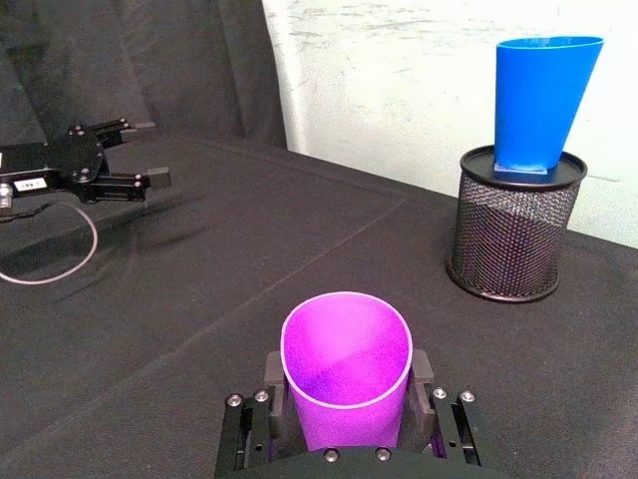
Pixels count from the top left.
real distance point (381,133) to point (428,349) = 26 inches
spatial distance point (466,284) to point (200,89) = 29 inches
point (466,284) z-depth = 13 inches
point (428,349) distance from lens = 11 inches
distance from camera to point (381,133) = 34 inches
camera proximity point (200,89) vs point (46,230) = Point (46,230)
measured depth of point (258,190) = 21 inches
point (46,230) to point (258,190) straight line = 10 inches
